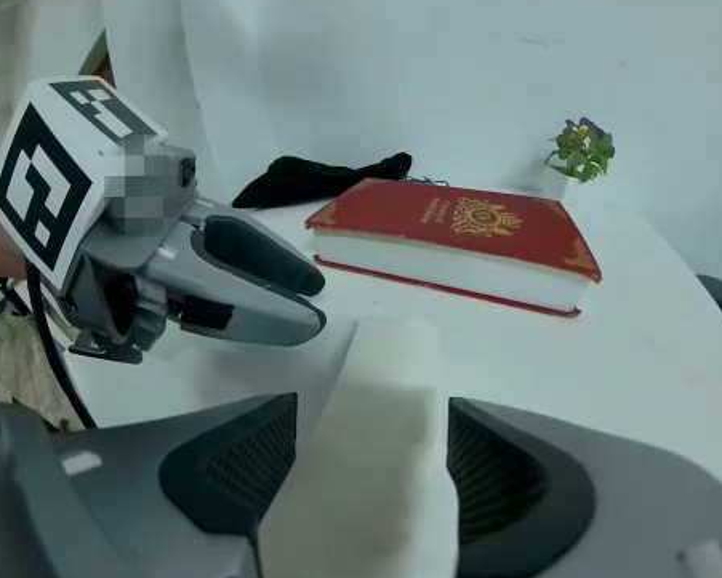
Distance of the case at (375, 487) from the lens? Tell me briefly. Answer: The case at (375, 487) sits about 10 centimeters away.
Estimate depth: the surface at (570, 205). Tell me briefly. Answer: Estimated at 30 centimeters.
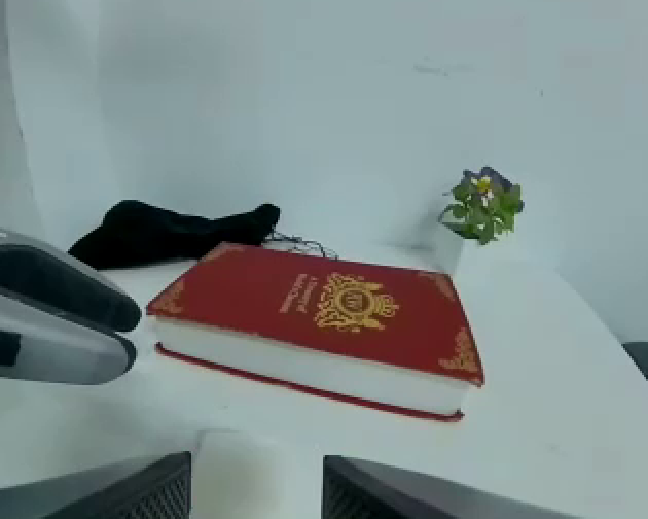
Distance of the surface at (348, 116) from the lens? Tell me briefly. Answer: The surface at (348, 116) sits about 47 centimeters away.
Estimate depth: the surface at (118, 357). Tell me briefly. Answer: Estimated at 12 centimeters.
